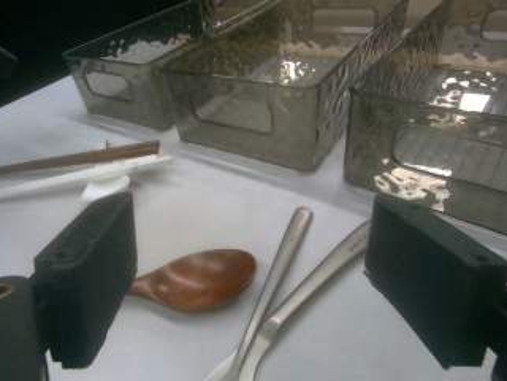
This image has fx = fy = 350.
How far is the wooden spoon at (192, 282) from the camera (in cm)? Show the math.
True span ≈ 3.3 cm
Endpoints: (188, 255), (197, 310)
Span in the image = √((197 − 188)² + (310 − 255)²) = 56 px
Depth = focal length × true span ÷ span in the image = 350 × 3.3 ÷ 56 = 20.6 cm
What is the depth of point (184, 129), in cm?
34.5
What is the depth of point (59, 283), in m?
0.06
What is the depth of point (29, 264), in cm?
25.5
